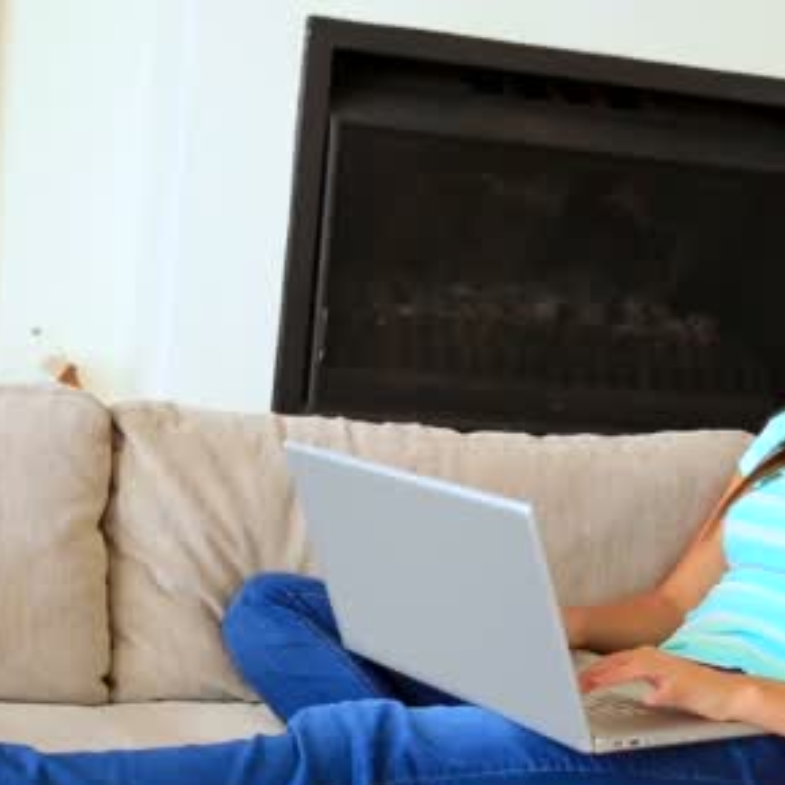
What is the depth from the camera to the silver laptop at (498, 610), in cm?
142.9
